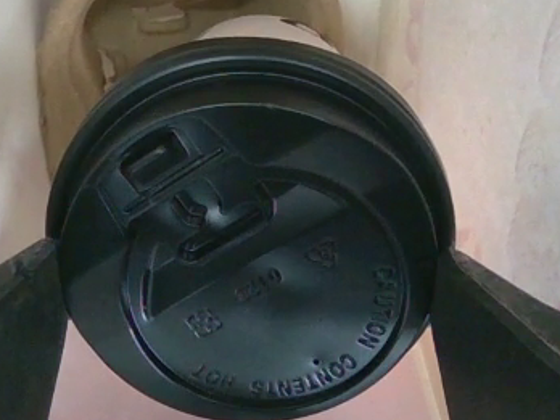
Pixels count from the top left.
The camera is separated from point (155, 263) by 0.139 m.
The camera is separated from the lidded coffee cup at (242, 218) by 0.136 m.
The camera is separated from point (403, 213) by 0.133 m.
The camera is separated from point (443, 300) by 0.136 m.
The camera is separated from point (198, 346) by 0.147 m.
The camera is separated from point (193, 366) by 0.149 m.
